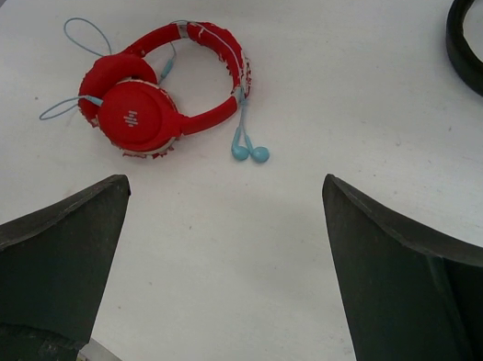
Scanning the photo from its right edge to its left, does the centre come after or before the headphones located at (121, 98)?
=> before
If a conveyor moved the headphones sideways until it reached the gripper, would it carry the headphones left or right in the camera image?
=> right
